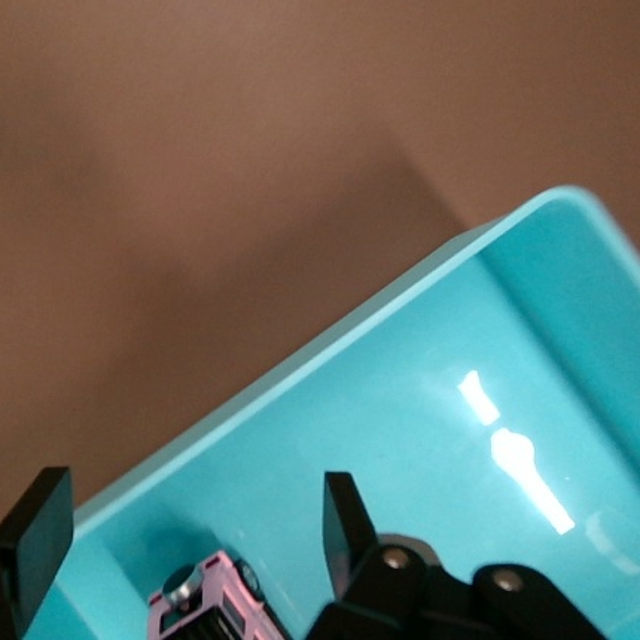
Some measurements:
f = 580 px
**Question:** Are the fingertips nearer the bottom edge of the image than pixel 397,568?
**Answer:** no

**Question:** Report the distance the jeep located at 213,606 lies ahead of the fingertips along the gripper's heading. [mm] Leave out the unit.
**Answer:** 92

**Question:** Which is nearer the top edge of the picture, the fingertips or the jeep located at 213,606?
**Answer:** the fingertips

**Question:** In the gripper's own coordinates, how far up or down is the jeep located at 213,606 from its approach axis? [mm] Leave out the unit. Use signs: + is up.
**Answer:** -101

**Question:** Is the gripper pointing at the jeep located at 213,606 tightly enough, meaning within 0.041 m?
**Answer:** no

